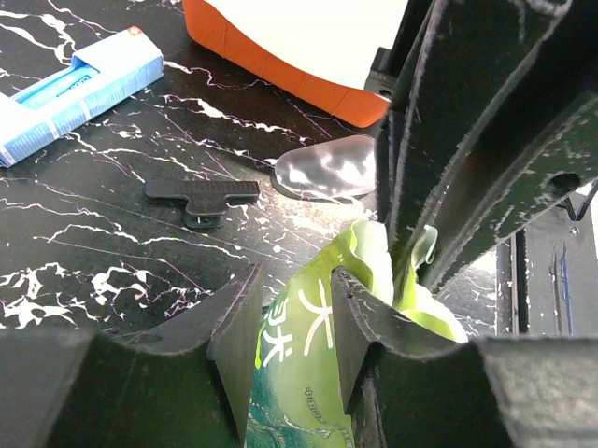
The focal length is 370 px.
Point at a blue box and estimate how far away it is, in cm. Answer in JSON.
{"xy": [115, 67], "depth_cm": 31.0}
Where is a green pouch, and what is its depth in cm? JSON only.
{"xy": [295, 406], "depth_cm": 15.4}
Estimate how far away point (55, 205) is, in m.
0.292
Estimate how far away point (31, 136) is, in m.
0.280
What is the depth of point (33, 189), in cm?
29.0
